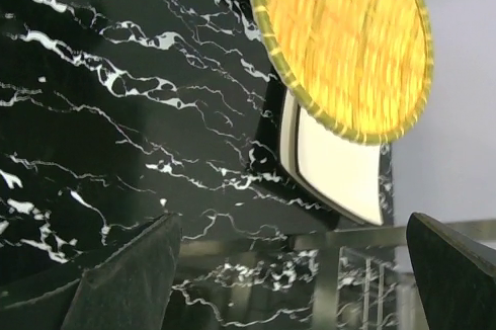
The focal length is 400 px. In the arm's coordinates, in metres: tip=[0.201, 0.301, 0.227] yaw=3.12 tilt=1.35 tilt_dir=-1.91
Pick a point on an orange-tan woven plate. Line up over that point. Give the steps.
Orange-tan woven plate: pixel (346, 37)
Going straight down, the gripper lands at: (42, 259)
Offset right in the image ≈ 0.096 m
Offset up in the image ≈ 0.151 m
Image right, in the arm's axes = (cos(yaw), sin(yaw)) = (cos(3.12), sin(3.12)) = (-1.000, 0.022)
Image up, in the arm's axes = (-sin(yaw), cos(yaw)) = (-0.022, -1.000)
Move = offset right × image right + offset up × image up = 0.096 × (-1.000, 0.022) + 0.151 × (-0.022, -1.000) = (-0.099, -0.149) m
Target = tip + move = (0.201, 0.301) + (-0.099, -0.149) = (0.102, 0.152) m
Length of the move = √((-0.099)² + (-0.149)²) = 0.179 m
Already lined up (within 0.02 m)? 0.179 ≥ 0.02, so no
